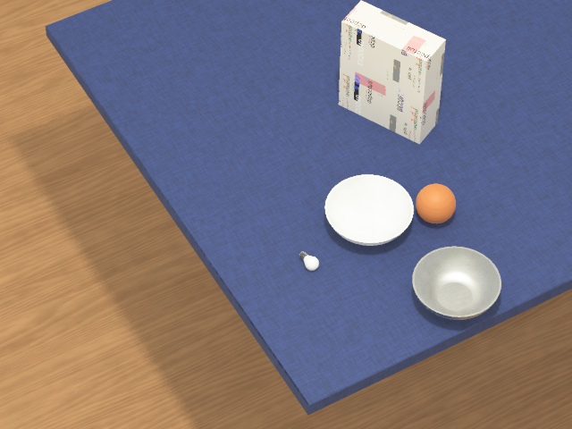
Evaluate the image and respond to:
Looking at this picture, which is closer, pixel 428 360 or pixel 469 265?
pixel 469 265

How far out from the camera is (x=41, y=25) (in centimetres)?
439.4

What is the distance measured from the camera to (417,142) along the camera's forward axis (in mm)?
3344

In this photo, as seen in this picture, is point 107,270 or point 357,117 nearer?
point 357,117

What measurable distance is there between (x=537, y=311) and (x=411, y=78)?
0.832 m

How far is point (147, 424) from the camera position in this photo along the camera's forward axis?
3.712m

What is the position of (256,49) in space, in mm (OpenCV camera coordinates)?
(-54, -298, 3488)

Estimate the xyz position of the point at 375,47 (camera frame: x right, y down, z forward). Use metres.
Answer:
(0.151, -0.279, 3.237)

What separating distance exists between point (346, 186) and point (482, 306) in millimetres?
318

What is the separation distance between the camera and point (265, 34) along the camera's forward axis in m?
3.513

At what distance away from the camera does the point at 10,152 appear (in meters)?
4.151

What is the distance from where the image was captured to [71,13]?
14.494 ft

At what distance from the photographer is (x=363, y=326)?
309.8 centimetres

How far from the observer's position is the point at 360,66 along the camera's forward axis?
10.809 ft

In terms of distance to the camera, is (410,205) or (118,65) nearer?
(410,205)

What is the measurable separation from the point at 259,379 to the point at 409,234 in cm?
68.2

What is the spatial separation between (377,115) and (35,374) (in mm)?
917
